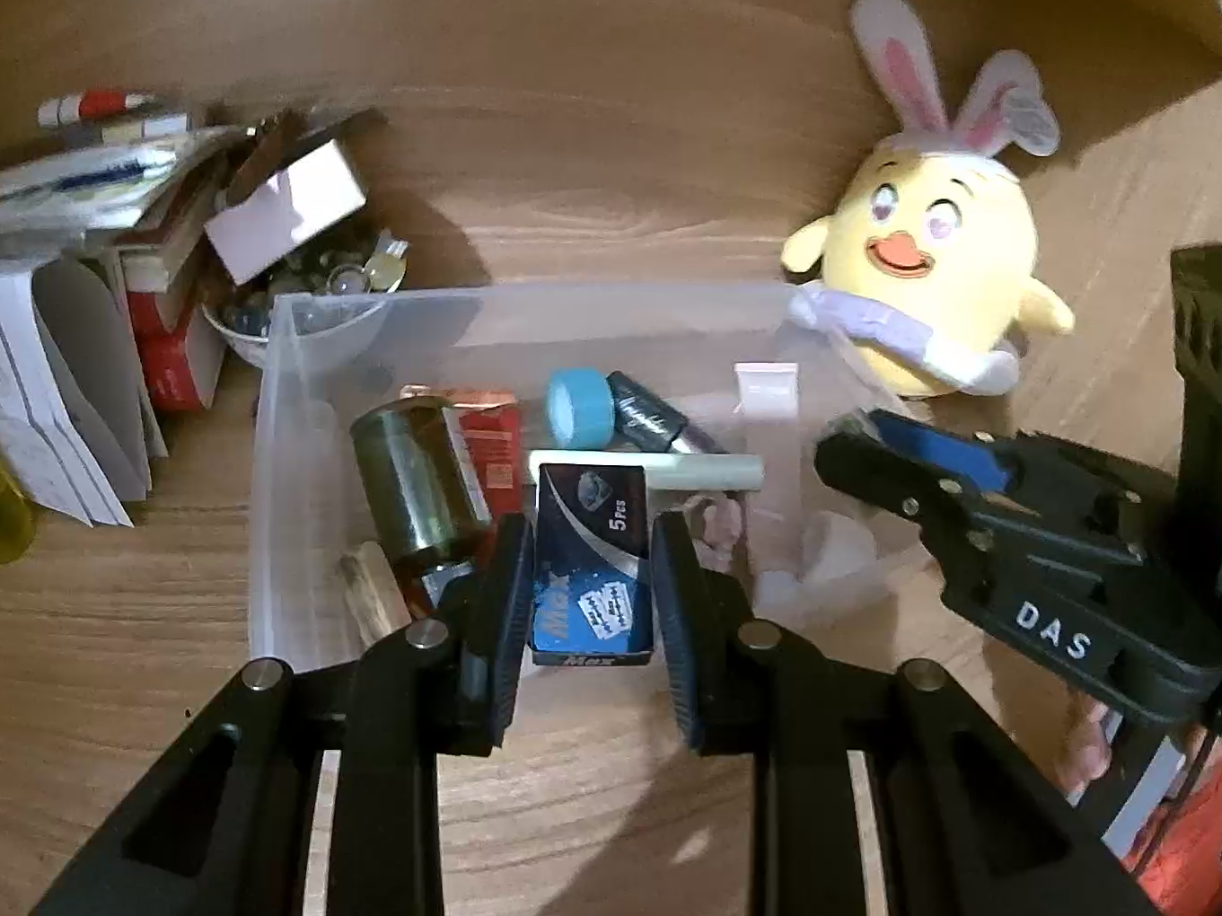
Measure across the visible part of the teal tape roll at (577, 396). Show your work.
Actual span ≈ 3.0 cm
Opposite edges: (546, 409), (613, 409)
Span in pixels = 613 - 546 = 67 px
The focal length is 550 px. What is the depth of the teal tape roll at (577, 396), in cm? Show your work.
Depth = focal length · actual span / span in pixels = 550 · 3.0 / 67 = 24.6 cm
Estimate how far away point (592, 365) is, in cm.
27.4
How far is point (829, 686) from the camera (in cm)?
6.4
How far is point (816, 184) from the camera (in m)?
0.371
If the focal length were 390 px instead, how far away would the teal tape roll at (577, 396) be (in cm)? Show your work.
Depth = focal length · actual span / span in pixels = 390 · 3.0 / 67 = 17.5 cm
